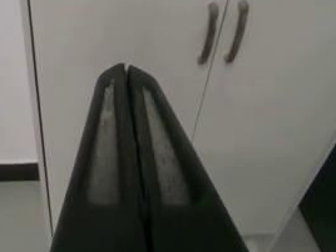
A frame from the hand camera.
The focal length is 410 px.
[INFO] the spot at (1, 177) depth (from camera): 1.227 metres
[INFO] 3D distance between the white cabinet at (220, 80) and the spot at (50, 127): 0.296 metres
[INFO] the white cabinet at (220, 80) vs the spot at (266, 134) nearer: the white cabinet at (220, 80)
